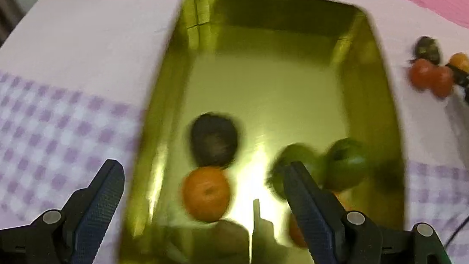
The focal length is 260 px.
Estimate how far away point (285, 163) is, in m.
0.160
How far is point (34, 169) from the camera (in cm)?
19.6
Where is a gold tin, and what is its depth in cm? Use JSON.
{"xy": [154, 145], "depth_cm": 18.2}
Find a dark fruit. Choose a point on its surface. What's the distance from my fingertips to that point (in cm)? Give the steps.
Where the fingertips would meet: pixel (201, 161), depth ≈ 13.1 cm
Dark fruit: pixel (214, 144), depth ≈ 17.4 cm
Forward = object depth − fingertip depth = 17.4 − 13.1 = 4.3 cm
Right of the fingertips ≈ 0.9 cm
Down from the fingertips ≈ -0.1 cm
Total distance = √(forward² + right² + down²) = √(4.3² + 0.9² + (-0.1)²) = 4.4 cm
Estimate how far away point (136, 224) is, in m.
0.147
